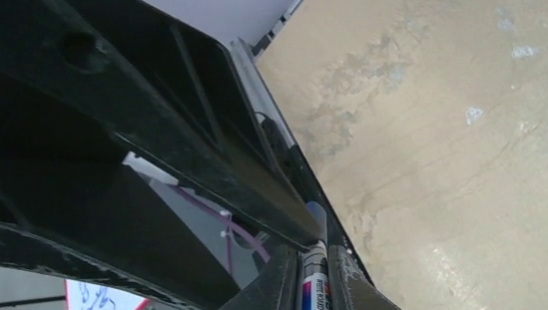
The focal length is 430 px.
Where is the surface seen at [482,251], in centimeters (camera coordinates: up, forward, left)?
(-8.3, 35.0, -17.9)

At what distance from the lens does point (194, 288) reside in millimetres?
131

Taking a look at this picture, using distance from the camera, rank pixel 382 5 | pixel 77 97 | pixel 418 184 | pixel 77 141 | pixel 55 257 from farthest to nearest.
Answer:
1. pixel 382 5
2. pixel 418 184
3. pixel 77 141
4. pixel 55 257
5. pixel 77 97

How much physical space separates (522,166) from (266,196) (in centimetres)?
30.9

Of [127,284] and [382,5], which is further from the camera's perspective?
[382,5]

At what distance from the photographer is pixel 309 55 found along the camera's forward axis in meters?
0.596

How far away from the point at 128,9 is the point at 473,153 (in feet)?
1.123

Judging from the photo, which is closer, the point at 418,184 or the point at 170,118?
the point at 170,118

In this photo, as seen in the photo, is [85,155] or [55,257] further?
[85,155]

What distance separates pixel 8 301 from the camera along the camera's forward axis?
2.381 metres

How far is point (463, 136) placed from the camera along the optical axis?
0.394 meters

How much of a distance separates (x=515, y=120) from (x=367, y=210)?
17.0 centimetres

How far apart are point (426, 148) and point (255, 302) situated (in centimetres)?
36.7

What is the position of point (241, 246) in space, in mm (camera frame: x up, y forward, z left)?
(-121, 570, 42)

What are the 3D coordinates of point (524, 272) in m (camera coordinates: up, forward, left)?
(-0.094, 0.321, -0.200)

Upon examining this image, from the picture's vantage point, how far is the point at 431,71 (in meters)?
0.442

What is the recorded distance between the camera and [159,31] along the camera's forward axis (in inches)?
5.35

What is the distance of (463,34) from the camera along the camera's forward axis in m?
0.426

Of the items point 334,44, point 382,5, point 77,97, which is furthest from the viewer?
point 334,44

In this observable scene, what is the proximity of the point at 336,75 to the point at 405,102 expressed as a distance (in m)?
0.117

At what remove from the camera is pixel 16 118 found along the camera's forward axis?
0.419ft

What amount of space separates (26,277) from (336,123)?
2.655 m

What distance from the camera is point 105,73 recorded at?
0.333 ft
